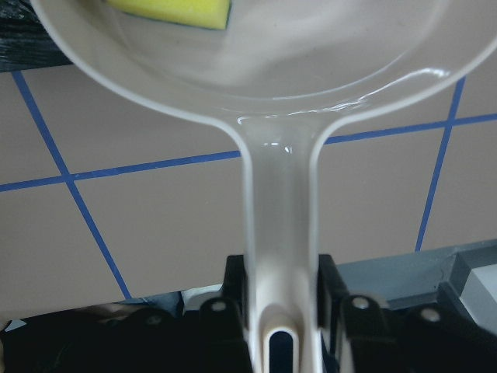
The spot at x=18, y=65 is 9 centimeters above the counter.
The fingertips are 27 centimeters off the counter.
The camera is 38 centimeters above the counter.
